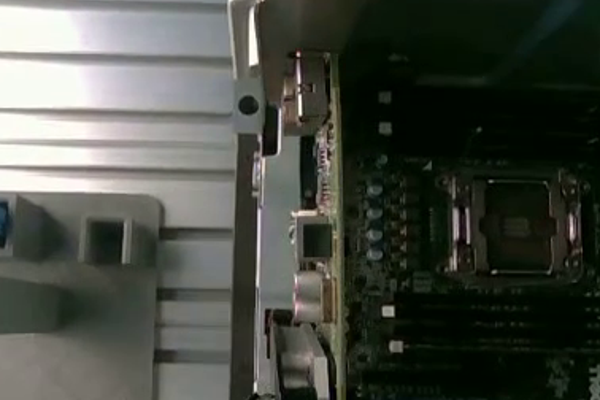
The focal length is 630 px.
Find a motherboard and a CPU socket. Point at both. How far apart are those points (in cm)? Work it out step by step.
Motherboard: pixel (538, 310), depth ~ 39.3 cm
CPU socket: pixel (513, 219), depth ~ 40.0 cm
Difference across the image ~ 5.9 cm
Depth difference = 40.0 - 39.3 = 0.7 cm
Distance = sqrt(difference across the image**2 + depth difference**2) = sqrt(5.9**2 + 0.7**2) = 5.9 cm
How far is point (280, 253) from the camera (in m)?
0.244
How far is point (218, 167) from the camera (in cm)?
42.2
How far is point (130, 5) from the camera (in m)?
0.435
